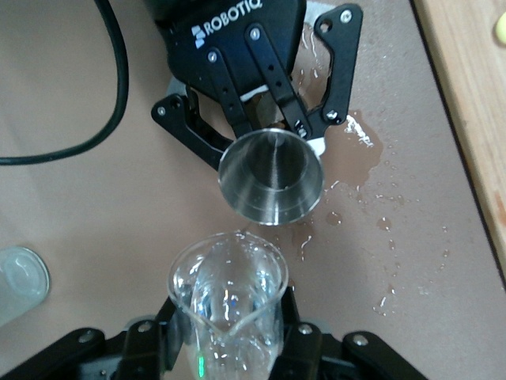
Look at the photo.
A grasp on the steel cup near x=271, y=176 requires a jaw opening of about 4.9 centimetres.
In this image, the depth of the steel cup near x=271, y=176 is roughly 15.6 centimetres.
